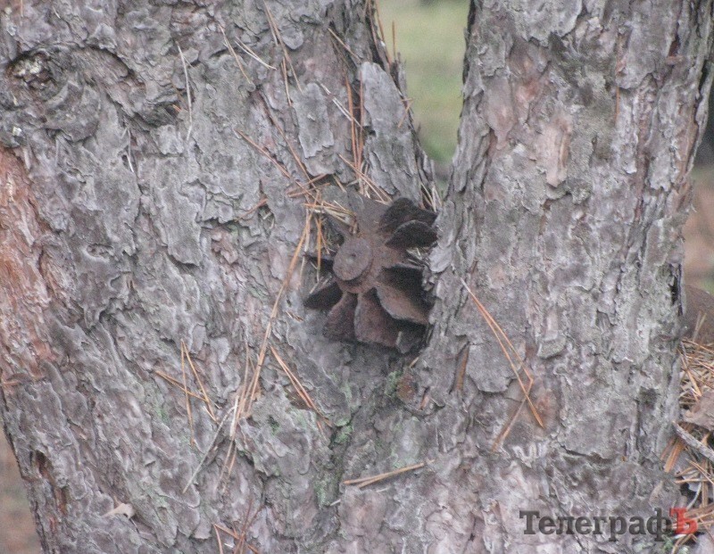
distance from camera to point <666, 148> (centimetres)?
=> 63.0 cm.
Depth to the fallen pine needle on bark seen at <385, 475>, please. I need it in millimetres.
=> 684 mm.
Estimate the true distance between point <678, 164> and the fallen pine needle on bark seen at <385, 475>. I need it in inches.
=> 9.9 in.
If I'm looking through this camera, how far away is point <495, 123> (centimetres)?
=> 64.8 cm.
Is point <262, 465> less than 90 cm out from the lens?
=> Yes.
